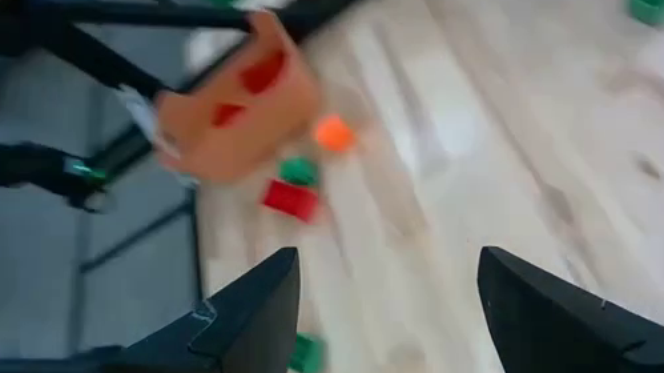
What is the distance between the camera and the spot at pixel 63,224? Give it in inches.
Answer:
around 103.4in
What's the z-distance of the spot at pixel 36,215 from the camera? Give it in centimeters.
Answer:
around 288.4cm
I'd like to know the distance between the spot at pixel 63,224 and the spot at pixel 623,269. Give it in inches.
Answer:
around 115.8in
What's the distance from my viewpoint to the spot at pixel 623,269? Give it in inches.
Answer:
around 11.5in
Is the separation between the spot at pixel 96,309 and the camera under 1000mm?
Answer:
no
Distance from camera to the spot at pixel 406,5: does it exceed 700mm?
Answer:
no
